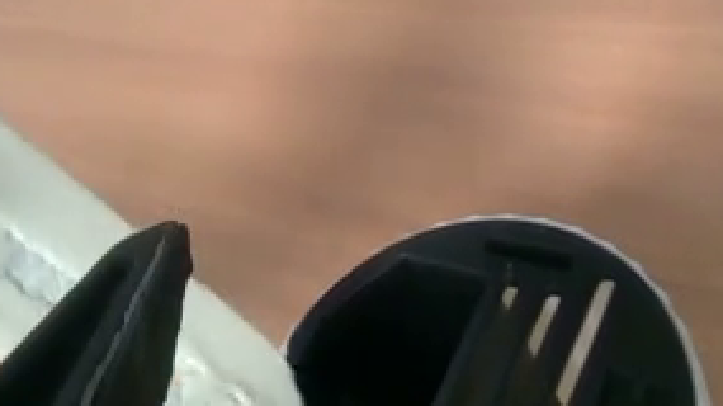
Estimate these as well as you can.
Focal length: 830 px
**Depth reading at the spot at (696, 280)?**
The picture puts the spot at (696, 280) at a depth of 18.3 in.

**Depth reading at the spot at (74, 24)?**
The picture puts the spot at (74, 24) at a depth of 38.0 in.

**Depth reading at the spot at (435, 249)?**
The picture puts the spot at (435, 249) at a depth of 11.7 in.

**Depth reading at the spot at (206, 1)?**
The picture puts the spot at (206, 1) at a depth of 34.5 in.

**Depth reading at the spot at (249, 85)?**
The picture puts the spot at (249, 85) at a depth of 30.3 in.

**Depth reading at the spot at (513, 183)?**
The picture puts the spot at (513, 183) at a depth of 22.4 in.

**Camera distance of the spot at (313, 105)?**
The spot at (313, 105) is at a depth of 28.1 in.

